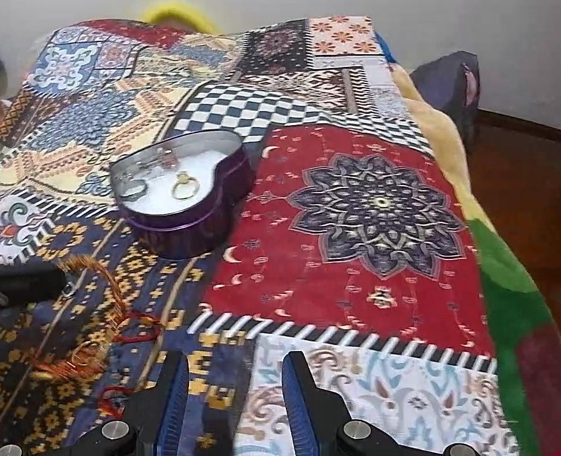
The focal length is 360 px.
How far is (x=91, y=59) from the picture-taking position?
1.778 feet

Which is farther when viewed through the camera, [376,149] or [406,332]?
[376,149]

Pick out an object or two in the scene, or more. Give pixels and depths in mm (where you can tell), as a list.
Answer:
- patchwork cloth (357, 239): 208 mm
- gold ring (182, 186)

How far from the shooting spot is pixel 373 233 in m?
0.210

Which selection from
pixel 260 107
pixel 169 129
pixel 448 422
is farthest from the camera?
pixel 260 107

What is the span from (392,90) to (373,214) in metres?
0.341

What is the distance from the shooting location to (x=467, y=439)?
11.3 centimetres

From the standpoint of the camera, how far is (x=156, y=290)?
186 millimetres

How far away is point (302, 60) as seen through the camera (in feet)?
1.945

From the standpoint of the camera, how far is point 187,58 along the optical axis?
1.905 ft

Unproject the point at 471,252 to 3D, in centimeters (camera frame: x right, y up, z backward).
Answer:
(12.4, -1.2, -20.6)

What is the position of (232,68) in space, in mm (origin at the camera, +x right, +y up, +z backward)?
(-77, 291, -595)

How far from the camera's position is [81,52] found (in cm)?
54.3

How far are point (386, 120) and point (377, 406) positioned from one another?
0.336 m

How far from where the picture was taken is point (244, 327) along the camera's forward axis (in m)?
0.161

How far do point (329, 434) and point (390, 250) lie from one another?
145 mm

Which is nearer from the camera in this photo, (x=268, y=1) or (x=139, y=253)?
(x=139, y=253)

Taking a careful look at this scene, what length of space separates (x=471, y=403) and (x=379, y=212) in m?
0.128
